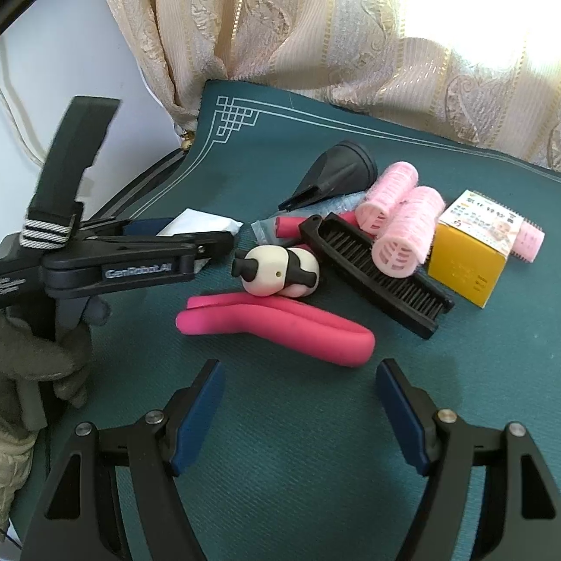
### Sliding the panda toy straight sideways in the image until it meets the pink hair roller at (402, 246), which direction would it travel: right or left?
right

### If the right half of the photo were blacked out, could you still see the pink hair roller at (402, 246)?
no

